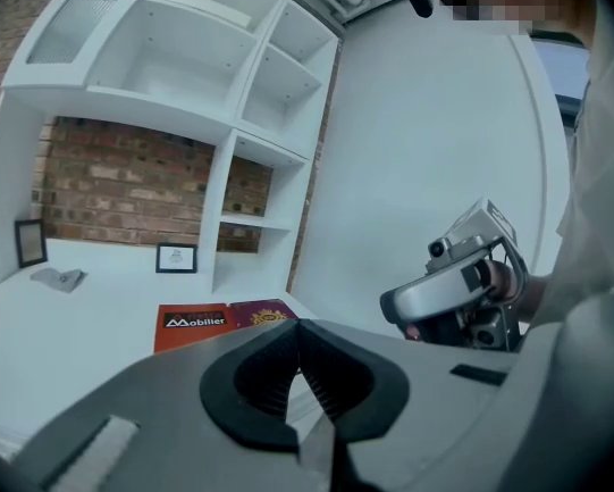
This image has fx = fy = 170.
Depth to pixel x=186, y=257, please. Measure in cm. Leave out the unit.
57.5
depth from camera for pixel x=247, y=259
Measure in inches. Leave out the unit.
30.3
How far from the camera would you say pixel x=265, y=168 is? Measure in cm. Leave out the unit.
78.6
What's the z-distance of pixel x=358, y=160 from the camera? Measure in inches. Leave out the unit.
32.4
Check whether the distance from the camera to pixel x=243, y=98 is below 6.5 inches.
No.
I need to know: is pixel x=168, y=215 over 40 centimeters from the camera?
Yes.
